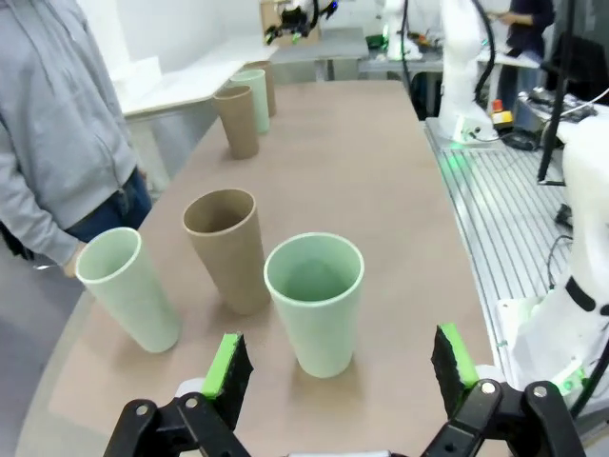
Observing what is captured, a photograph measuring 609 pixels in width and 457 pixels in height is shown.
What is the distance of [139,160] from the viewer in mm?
2354

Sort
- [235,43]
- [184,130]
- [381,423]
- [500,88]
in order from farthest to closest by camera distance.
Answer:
[235,43]
[184,130]
[500,88]
[381,423]

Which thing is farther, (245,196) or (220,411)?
(245,196)

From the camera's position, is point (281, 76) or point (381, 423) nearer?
point (381, 423)

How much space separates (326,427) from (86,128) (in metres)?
0.79

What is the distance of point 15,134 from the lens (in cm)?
50.6

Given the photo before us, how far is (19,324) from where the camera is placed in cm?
167.3

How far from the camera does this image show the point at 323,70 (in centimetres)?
217.9

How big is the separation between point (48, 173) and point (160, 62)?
1978 mm

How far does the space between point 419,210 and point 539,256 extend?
33.9 cm

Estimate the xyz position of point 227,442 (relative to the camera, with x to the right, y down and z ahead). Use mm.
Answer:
(-19, 51, 73)

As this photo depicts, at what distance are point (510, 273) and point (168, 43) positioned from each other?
2648 millimetres

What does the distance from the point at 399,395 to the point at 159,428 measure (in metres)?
0.33

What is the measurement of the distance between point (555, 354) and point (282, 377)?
0.40 metres

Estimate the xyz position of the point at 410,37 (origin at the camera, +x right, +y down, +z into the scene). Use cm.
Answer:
(79.9, -150.0, 223.8)

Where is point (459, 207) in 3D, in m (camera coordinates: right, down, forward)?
(0.387, -0.071, 0.808)

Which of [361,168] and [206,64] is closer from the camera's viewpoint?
[361,168]

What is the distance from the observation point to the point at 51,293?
6.129 feet

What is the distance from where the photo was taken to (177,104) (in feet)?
4.23

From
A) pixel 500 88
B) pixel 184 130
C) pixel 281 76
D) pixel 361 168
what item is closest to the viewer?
pixel 361 168

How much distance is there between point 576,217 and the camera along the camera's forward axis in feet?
1.13

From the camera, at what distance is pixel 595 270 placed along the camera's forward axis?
312 mm

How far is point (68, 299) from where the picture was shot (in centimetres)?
181.2
